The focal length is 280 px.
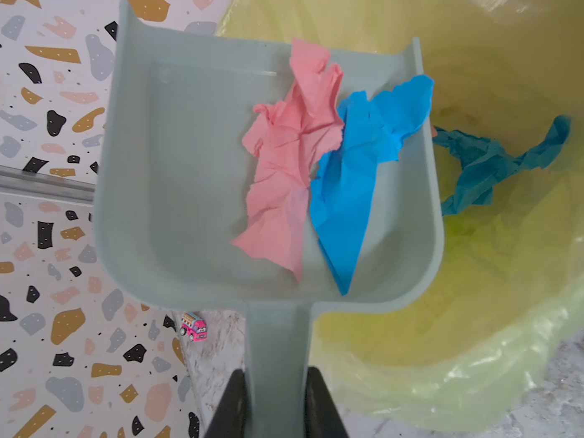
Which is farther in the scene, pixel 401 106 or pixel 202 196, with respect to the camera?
pixel 401 106

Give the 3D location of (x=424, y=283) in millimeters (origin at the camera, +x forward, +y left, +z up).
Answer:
(101, -46, -21)

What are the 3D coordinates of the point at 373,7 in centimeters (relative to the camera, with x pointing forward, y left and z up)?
(22.1, -6.0, 14.9)

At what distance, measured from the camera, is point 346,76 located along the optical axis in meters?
0.147

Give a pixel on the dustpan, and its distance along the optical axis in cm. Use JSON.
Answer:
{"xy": [188, 179], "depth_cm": 12.1}

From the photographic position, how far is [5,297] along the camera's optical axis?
0.398m

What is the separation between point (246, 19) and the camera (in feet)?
0.593

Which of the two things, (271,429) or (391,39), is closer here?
(271,429)

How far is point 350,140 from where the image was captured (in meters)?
0.139

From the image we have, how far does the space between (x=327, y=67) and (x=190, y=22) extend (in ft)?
1.241

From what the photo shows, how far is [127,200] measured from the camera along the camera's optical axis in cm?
10.4

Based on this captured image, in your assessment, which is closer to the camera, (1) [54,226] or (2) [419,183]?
(2) [419,183]

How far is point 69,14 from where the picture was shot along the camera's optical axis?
341 mm

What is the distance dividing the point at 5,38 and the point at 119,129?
0.404m

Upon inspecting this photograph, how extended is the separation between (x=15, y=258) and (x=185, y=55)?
0.521 m

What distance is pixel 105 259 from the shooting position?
0.084m

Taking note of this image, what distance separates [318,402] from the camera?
76 mm

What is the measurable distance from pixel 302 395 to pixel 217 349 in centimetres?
45.8
